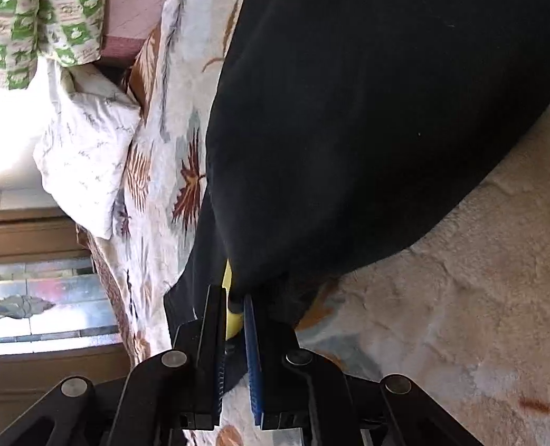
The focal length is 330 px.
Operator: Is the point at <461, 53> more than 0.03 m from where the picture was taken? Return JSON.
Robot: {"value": true}
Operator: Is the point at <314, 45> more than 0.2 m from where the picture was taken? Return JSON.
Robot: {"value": false}
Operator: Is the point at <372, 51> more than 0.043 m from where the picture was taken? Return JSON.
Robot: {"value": true}
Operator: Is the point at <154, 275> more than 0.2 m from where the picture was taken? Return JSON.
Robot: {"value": true}
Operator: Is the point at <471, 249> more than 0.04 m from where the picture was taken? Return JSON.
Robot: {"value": true}
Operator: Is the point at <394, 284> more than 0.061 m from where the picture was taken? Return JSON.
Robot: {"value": true}
